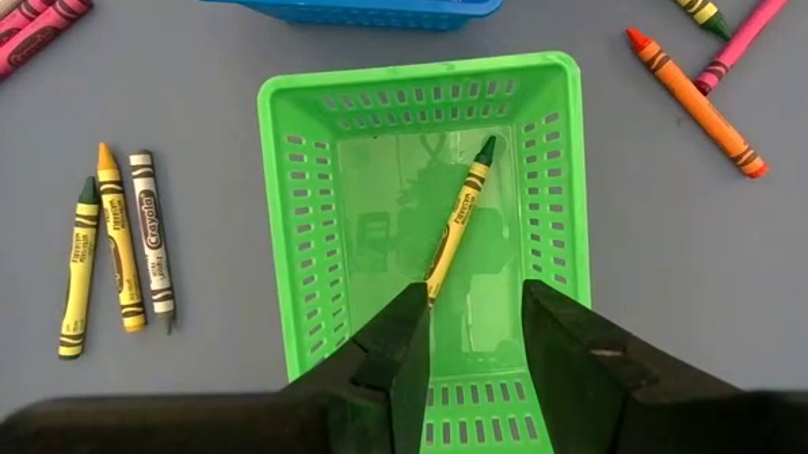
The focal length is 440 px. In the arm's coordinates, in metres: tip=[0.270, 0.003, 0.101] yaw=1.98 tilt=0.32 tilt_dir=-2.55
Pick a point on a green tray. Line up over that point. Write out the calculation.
Green tray: pixel (305, 235)
Where the gripper would land: (467, 263)
Offset right in the image ≈ -0.066 m
Offset up in the image ≈ 0.014 m
Image right, in the arm's axes = (cos(yaw), sin(yaw)) = (cos(1.98), sin(1.98)) = (-0.398, 0.917)
Image up, in the arm's axes = (-sin(yaw), cos(yaw)) = (-0.917, -0.398)
Move = offset right * image right + offset up * image up = -0.066 * (-0.398, 0.917) + 0.014 * (-0.917, -0.398) = (0.013, -0.066) m
Goal = tip + move = (0.270, 0.003) + (0.013, -0.066) = (0.283, -0.063) m
Distance to move = sqrt(0.013^2 + (-0.066)^2) = 0.067 m
Already lined up (within 0.02 m)? 0.067 >= 0.02, so no
